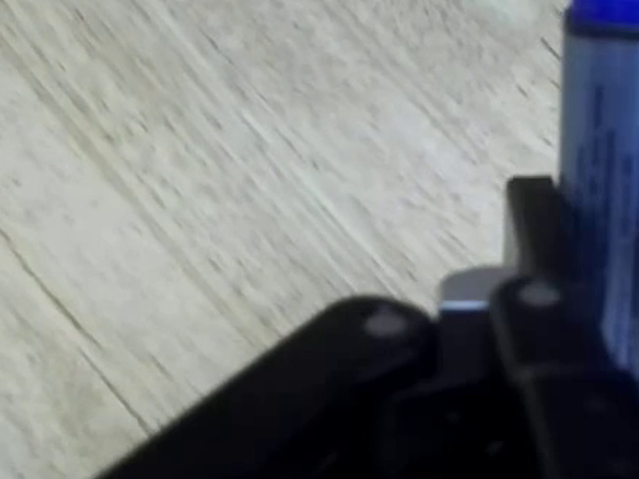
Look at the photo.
depth of the marker seen at (628, 103)
Answer:
14.5 centimeters
From the camera, how far is pixel (531, 113)?
Answer:
37.7 centimeters
Depth to pixel (172, 217), please.
Answer:
37.8 centimeters
what depth is pixel (257, 270) at
Answer:
37.4 centimeters
Give me the depth of pixel (8, 375).
Answer:
37.4 centimeters
